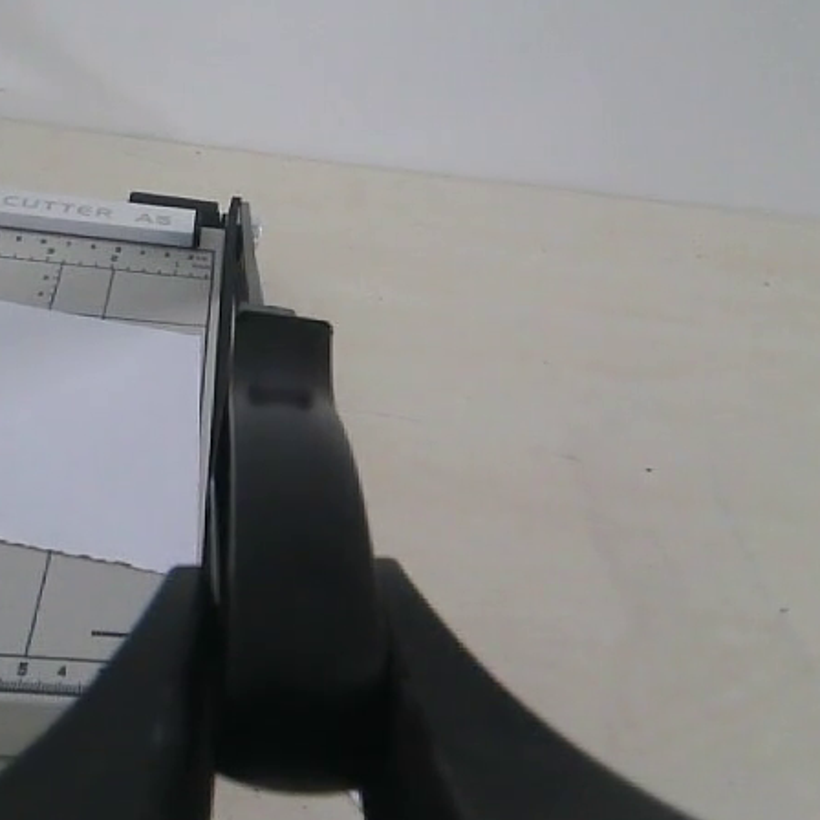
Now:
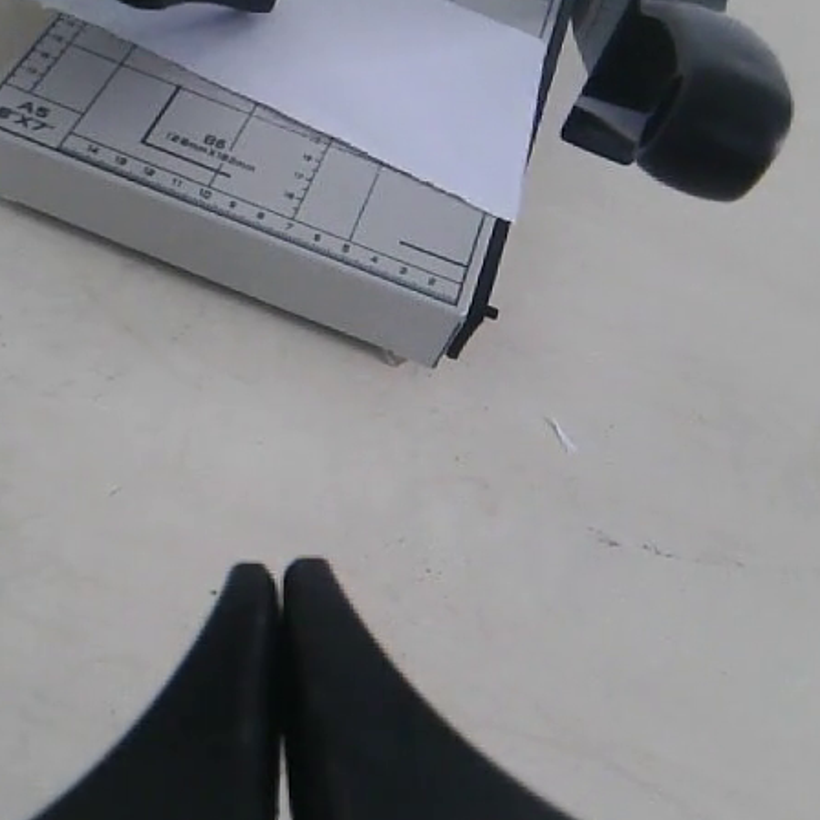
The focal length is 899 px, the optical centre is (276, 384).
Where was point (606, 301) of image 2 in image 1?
hidden
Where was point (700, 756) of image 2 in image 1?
out of view
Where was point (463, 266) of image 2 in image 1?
hidden
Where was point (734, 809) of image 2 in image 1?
out of view
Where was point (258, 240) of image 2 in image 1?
out of view
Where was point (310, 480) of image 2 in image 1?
out of view
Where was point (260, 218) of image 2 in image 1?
out of view
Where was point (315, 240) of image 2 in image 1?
out of view
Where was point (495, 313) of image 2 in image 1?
hidden
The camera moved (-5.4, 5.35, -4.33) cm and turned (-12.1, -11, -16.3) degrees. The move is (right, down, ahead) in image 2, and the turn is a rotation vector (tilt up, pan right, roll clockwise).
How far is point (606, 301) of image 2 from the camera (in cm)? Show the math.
In image 1: hidden, so can't triangulate
Depth ≈ 36.0 cm
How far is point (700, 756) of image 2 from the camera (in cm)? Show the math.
In image 1: out of view, so can't triangulate
Depth ≈ 26.6 cm
